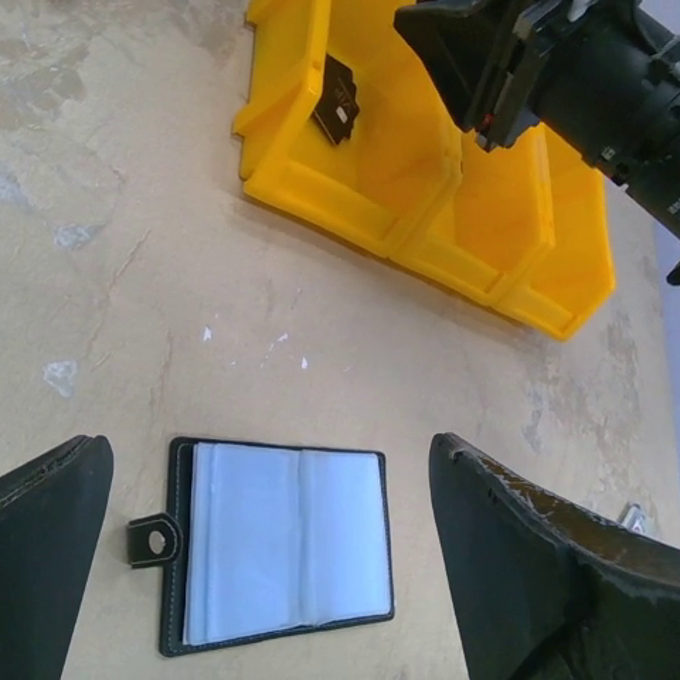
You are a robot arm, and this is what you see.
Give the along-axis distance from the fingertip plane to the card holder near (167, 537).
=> I'd say 3.2 cm.
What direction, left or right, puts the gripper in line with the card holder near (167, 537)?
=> My answer: left.
